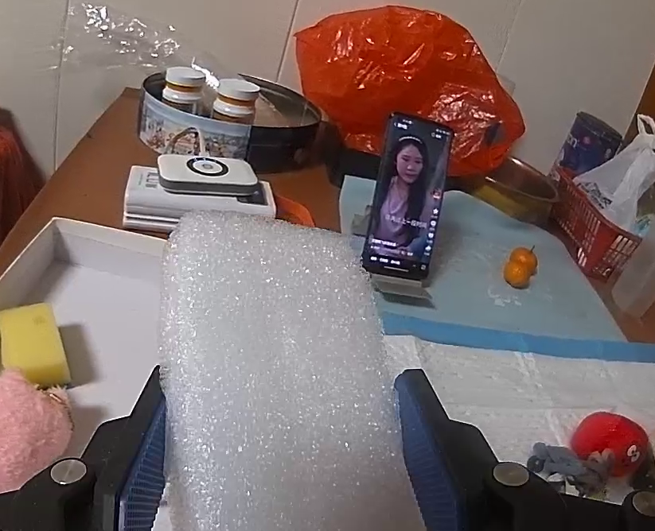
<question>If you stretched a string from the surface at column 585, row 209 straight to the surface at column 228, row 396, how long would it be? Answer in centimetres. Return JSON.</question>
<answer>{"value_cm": 73.4}</answer>
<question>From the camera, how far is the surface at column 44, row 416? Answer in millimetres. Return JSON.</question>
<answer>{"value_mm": 223}</answer>
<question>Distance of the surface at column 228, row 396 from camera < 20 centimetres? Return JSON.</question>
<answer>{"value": true}</answer>
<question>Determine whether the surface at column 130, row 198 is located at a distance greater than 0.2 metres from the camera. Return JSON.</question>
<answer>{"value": true}</answer>
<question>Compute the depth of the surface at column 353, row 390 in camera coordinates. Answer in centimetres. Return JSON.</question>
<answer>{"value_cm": 11.9}</answer>
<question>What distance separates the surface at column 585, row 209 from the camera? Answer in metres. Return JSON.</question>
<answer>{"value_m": 0.691}</answer>
